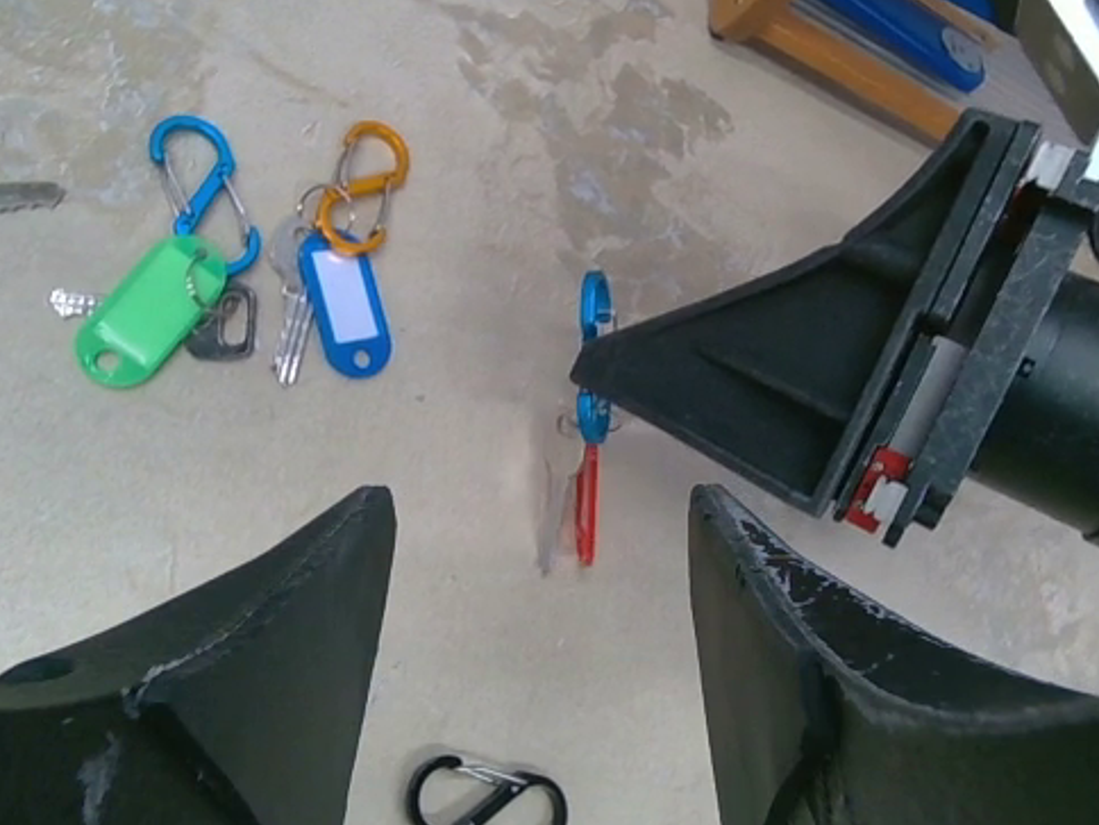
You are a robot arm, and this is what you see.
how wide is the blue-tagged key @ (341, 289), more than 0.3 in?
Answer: yes
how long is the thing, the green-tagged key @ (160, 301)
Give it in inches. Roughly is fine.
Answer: roughly 2 in
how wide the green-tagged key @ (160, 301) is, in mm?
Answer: roughly 23 mm
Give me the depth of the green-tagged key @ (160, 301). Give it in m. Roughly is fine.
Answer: roughly 0.24 m
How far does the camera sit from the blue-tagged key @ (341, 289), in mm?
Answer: roughly 274 mm
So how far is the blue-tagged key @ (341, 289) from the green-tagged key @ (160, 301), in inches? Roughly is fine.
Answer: roughly 2 in
